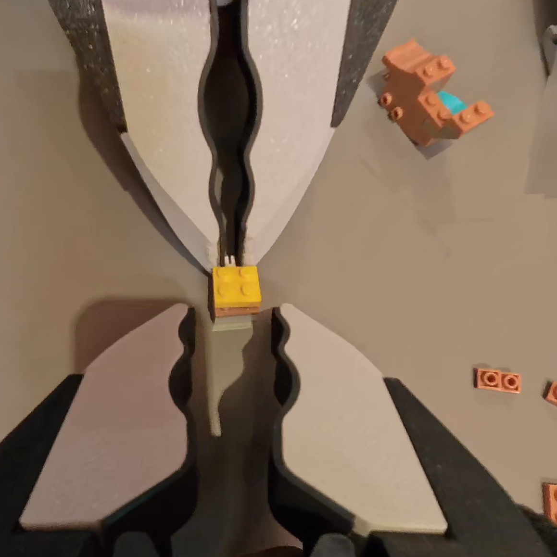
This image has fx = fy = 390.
Depth comparison between point (25, 320) and point (310, 347): which is farther? point (25, 320)
Depth comparison between point (75, 349) and point (278, 259): which is farther? point (278, 259)
Depth comparison between point (220, 344) and point (369, 96): which is farther? point (369, 96)
Looking at this photo, what's the depth of point (10, 209) (centimeters)? Number only. 14.5
Please determine how far apart point (369, 96) and point (310, 347) are. (in centimeters) Number only. 13.9
What's the length of the vector from point (75, 349) to point (25, 320) (centimeters)? Number only. 2.2
Any idea how far point (10, 209) is from point (220, 344) (centimeters)? Number only. 9.7
